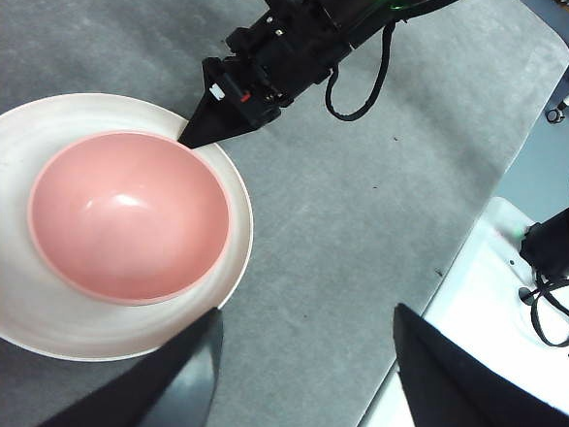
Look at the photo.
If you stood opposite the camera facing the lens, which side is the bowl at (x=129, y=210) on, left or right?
Right

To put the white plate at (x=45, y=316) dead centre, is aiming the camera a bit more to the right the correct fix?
No

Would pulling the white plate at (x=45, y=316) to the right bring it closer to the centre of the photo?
Yes

